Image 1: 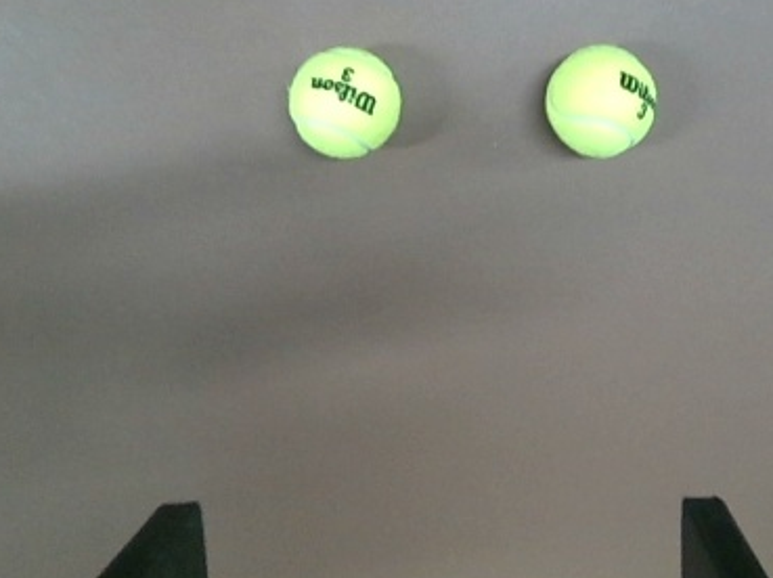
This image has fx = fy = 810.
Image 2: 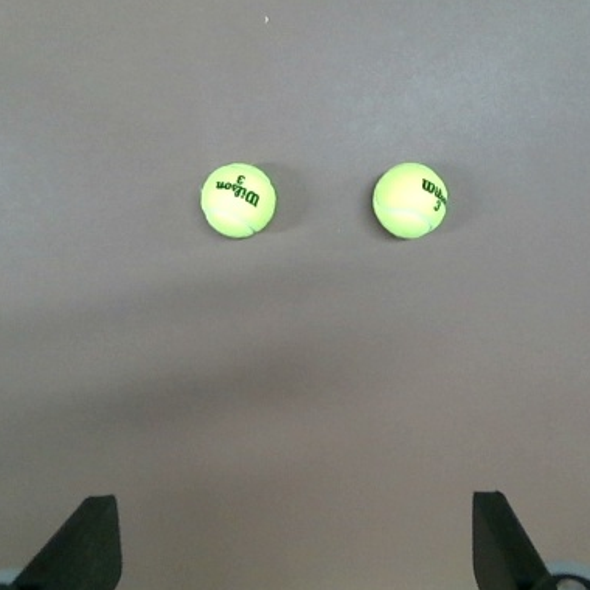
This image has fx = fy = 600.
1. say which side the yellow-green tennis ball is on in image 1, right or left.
Right.
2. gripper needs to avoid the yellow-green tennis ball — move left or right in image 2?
Left.
